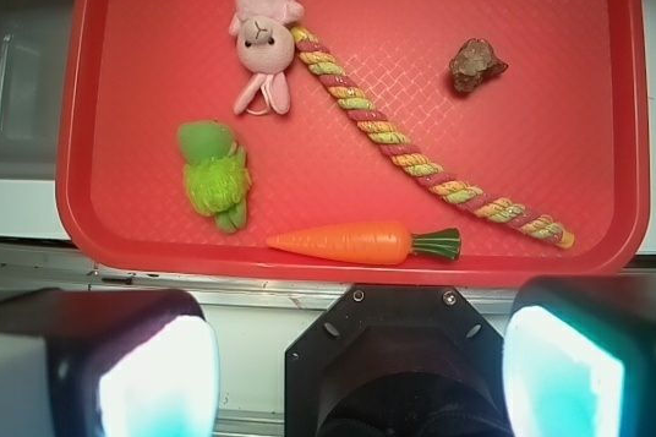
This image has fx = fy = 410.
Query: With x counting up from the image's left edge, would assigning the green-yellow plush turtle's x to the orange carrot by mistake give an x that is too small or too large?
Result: Too small
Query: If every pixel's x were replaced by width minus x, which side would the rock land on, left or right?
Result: Left
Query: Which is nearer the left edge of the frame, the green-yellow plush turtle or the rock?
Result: The green-yellow plush turtle
